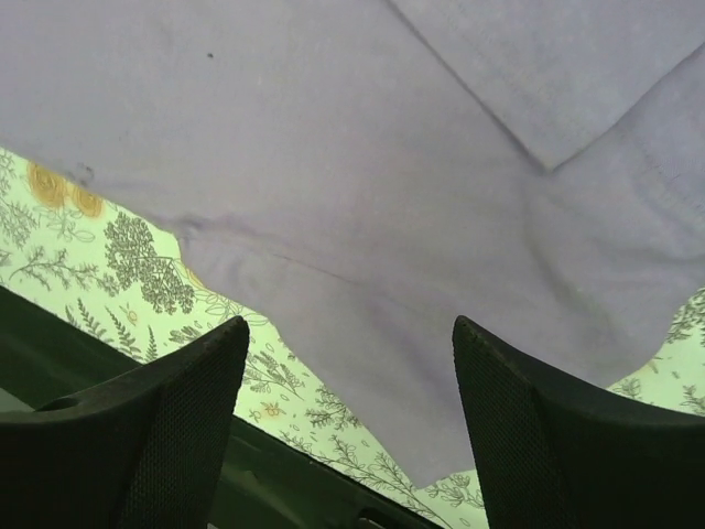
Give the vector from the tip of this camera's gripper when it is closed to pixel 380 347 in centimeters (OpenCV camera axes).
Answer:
(1.7, 2.5, 9.8)

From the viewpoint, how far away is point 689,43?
161 mm

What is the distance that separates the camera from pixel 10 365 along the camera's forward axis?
406 mm

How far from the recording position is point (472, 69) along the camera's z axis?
0.19m

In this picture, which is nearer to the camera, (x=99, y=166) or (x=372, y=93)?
(x=372, y=93)

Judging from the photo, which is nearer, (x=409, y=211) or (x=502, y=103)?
(x=502, y=103)

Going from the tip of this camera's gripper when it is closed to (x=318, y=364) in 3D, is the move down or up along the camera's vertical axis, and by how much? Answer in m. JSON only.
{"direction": "down", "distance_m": 0.039}

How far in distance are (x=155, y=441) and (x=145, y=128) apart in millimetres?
237

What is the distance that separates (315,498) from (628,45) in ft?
1.04

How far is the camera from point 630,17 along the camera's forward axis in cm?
16.5

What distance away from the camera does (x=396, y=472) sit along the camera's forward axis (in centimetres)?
27.5

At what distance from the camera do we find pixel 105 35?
0.840 feet

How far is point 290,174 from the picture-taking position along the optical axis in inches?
9.34

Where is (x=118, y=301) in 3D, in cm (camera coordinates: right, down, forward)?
(-17.6, 2.4, 32.3)

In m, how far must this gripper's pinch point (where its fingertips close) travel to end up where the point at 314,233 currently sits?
0.10

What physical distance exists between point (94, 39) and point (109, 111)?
0.137 feet

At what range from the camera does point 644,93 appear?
0.17 m

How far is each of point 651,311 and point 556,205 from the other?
0.209 feet

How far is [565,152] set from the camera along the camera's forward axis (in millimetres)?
185

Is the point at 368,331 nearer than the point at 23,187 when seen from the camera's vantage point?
Yes

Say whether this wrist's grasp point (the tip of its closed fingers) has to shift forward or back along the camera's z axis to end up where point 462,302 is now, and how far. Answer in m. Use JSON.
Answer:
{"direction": "forward", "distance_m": 0.074}

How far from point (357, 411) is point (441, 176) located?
0.15 metres

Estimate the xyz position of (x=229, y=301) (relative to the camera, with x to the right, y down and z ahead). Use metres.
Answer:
(-0.080, 0.021, 0.283)

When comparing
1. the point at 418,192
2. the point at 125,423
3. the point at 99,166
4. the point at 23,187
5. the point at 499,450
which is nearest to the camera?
the point at 125,423

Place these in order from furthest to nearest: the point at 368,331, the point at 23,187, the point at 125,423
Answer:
1. the point at 23,187
2. the point at 368,331
3. the point at 125,423

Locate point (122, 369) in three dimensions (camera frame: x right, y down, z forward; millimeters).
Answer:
(-185, 81, 346)

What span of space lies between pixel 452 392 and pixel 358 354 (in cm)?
5.7
